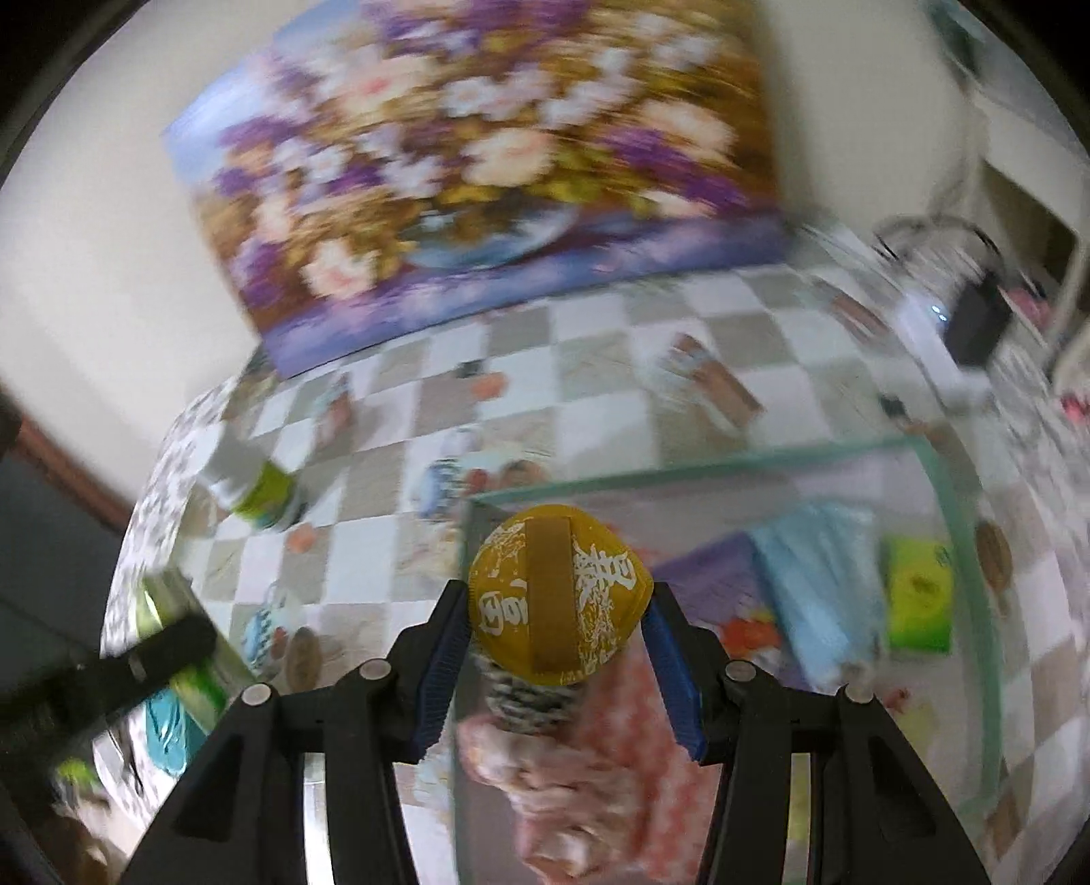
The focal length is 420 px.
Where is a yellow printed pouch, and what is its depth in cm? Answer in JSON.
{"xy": [557, 603], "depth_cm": 10.9}
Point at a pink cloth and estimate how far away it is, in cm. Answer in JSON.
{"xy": [600, 770], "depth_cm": 15.1}
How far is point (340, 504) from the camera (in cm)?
31.4
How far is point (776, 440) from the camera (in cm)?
24.6
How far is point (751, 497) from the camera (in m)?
0.23
